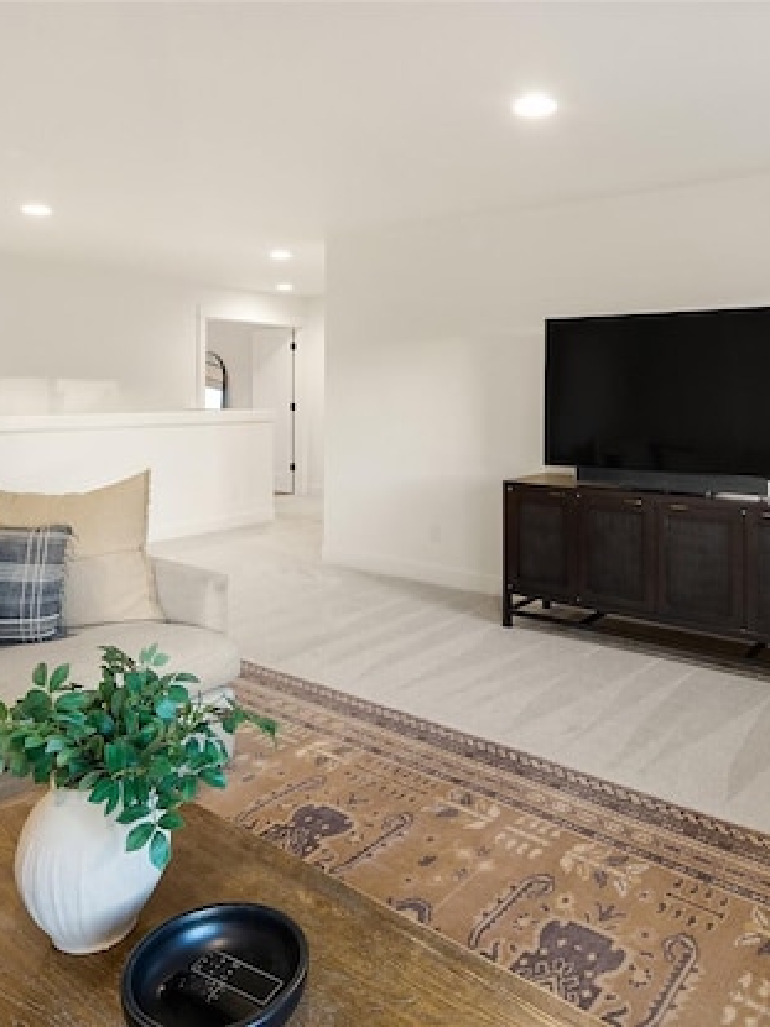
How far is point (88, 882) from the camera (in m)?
1.257
